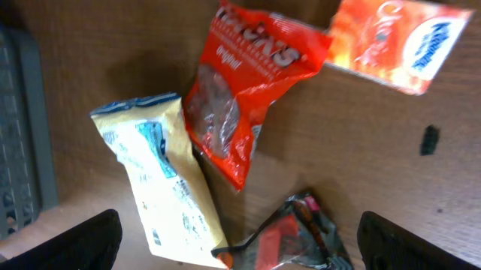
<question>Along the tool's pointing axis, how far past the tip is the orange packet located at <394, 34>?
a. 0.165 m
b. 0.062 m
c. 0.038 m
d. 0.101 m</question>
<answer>d. 0.101 m</answer>
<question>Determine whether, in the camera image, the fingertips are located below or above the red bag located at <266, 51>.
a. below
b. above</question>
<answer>a. below</answer>
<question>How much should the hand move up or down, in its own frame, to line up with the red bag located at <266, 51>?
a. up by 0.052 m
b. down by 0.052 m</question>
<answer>a. up by 0.052 m</answer>
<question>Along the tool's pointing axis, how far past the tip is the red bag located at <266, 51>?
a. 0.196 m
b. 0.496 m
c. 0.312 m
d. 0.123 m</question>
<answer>d. 0.123 m</answer>
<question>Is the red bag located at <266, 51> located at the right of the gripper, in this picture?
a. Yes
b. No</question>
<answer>a. Yes</answer>
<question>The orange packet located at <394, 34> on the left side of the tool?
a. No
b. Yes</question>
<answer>a. No</answer>
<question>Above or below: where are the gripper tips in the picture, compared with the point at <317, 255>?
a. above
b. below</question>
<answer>a. above</answer>
